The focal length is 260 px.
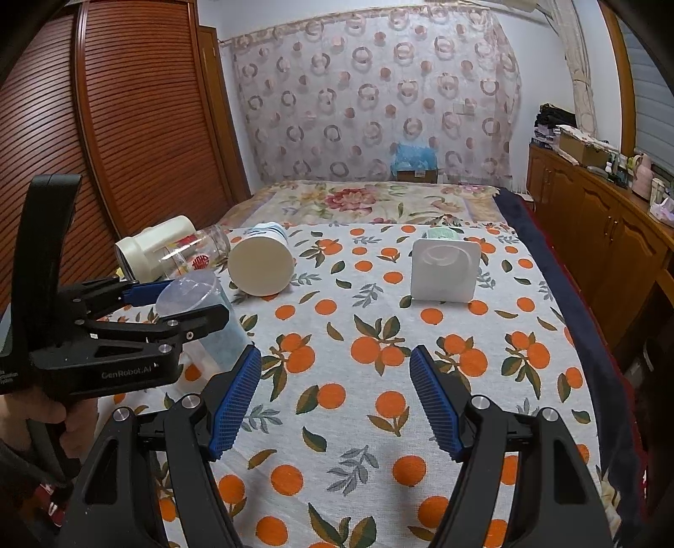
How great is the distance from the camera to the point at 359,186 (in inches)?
52.88

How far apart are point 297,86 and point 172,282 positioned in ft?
7.175

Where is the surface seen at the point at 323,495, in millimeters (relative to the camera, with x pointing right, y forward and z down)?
(-7, 119, 129)

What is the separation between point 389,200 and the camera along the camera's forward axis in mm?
1149

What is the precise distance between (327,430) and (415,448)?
0.060 m

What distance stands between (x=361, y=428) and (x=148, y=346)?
0.138 m

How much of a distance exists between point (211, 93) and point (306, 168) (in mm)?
1168

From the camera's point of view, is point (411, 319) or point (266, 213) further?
point (266, 213)

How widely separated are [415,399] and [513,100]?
7.360 ft

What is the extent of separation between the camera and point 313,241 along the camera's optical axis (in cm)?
36.6

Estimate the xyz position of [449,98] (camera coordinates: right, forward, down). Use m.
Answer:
(0.859, 1.441, -1.397)

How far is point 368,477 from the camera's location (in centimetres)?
12.6

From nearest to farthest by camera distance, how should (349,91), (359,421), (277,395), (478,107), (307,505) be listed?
1. (307,505)
2. (359,421)
3. (277,395)
4. (478,107)
5. (349,91)

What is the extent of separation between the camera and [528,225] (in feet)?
2.720

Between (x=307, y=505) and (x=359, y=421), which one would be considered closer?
(x=307, y=505)

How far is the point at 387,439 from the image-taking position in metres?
0.145

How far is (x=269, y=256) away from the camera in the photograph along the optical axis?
0.258 meters

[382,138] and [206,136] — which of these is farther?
[382,138]

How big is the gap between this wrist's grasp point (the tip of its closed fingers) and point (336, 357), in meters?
0.080

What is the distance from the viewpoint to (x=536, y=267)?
251 mm

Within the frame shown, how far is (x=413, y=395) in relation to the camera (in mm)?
168

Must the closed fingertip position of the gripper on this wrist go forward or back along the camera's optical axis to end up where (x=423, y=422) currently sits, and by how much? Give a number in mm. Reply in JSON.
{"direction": "forward", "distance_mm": 21}

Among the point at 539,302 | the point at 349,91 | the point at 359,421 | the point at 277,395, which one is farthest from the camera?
the point at 349,91

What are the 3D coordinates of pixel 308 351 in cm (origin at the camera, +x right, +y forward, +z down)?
(-2.3, 21.4, 5.7)

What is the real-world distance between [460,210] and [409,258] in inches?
34.87

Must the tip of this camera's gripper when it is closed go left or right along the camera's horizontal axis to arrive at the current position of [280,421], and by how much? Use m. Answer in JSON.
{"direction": "left", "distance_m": 0.040}

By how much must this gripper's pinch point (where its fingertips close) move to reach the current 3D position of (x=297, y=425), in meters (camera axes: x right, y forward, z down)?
(-0.028, 0.031, 0.062)
